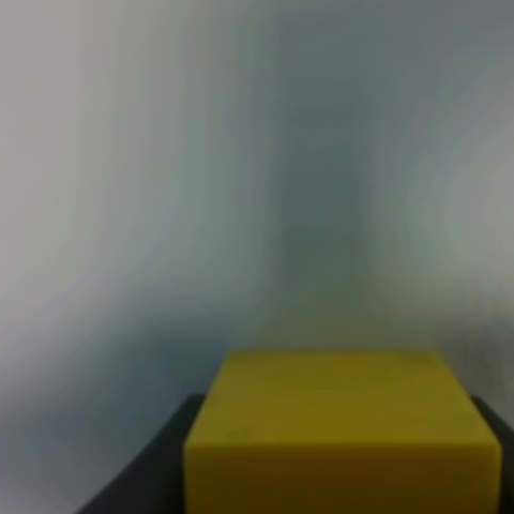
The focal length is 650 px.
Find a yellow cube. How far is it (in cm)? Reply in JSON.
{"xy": [307, 433], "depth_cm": 9.5}
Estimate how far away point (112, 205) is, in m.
0.13
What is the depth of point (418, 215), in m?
0.13
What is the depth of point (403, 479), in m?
0.09
